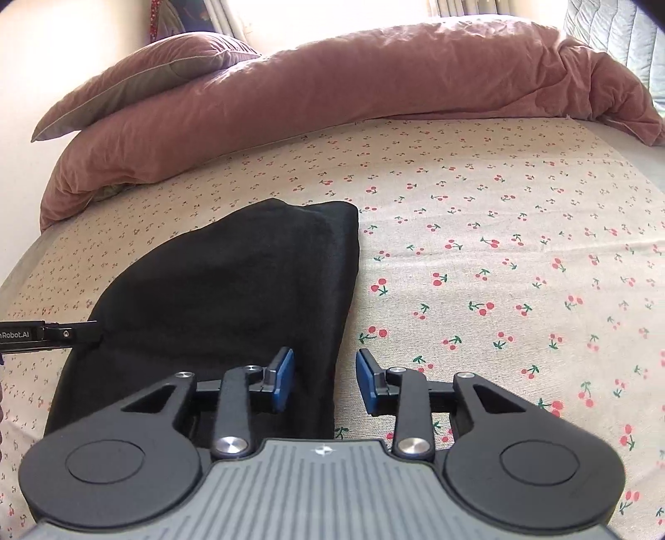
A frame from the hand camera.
distance from camera to the pillow at column 137, row 79 in centimeters? Format: JSON
Answer:
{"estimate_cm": 49.7}
Give me the direct distance from the pants at column 233, row 283 to the spot at pixel column 220, row 296. (in centimeters) Format: JSON
Answer:
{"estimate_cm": 1.3}
Taking 50 cm as the threshold, is the pants at column 233, row 283 beyond it from the camera? Format: JSON
Answer:
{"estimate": false}
Of the spot at pixel column 190, row 87 and the spot at pixel column 273, row 332, which has the smaller depth? Format: JSON
Answer:
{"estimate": "spot at pixel column 273, row 332"}
Would the spot at pixel column 351, row 389 be farther from the viewpoint than the spot at pixel column 220, row 296? Format: JSON
Answer:
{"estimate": false}
depth check: the spot at pixel column 131, row 297 vs the spot at pixel column 148, row 160, which is farther
Format: JSON
Answer:
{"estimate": "spot at pixel column 148, row 160"}
